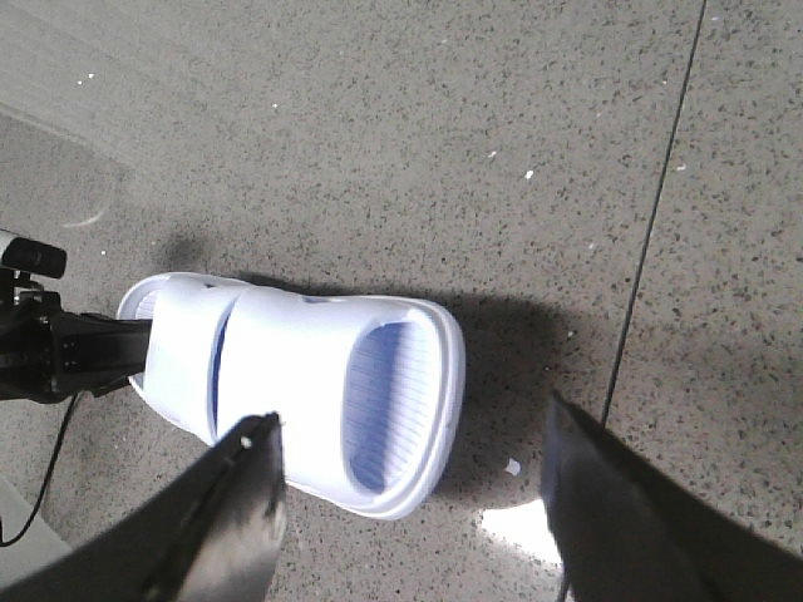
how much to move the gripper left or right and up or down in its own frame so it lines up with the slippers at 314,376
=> The sideways and vertical offset from the gripper's axis to the slippers at 314,376 is 41 mm left and 63 mm down.
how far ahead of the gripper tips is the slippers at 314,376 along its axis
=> Estimated 145 mm.
